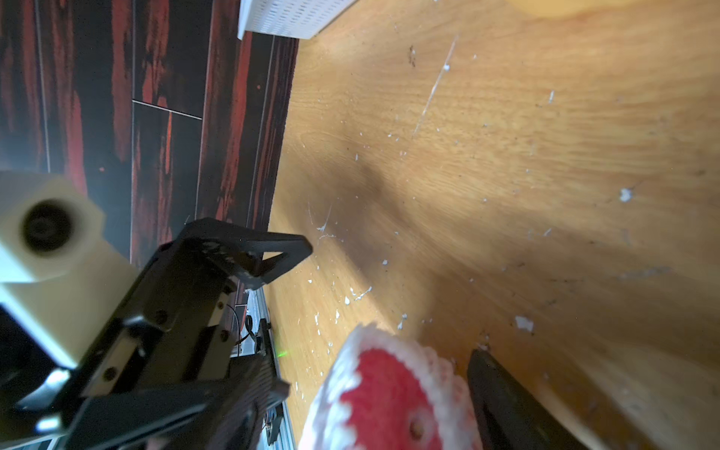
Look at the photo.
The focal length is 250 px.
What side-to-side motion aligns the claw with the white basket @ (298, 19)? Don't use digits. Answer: nine centimetres to the left
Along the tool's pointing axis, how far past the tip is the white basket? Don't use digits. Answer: thirty-four centimetres
